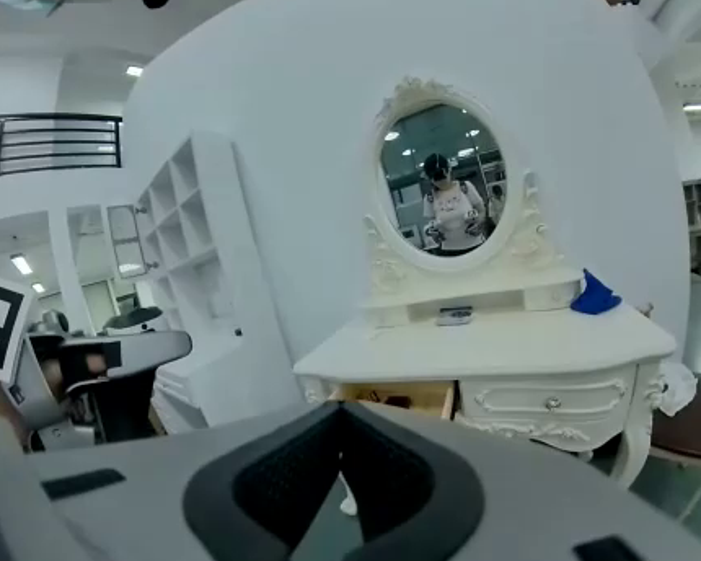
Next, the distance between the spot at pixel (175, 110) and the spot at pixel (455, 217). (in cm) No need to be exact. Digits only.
220
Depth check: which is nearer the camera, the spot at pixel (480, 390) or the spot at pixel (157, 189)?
spot at pixel (480, 390)
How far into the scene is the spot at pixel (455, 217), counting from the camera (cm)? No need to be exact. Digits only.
82
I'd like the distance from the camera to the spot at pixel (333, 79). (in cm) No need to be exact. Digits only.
88
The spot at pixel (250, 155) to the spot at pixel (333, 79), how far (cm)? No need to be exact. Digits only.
60
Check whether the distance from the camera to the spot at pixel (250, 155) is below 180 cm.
Yes
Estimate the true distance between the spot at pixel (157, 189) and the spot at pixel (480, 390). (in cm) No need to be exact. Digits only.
207
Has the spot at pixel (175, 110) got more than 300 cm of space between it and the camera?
No
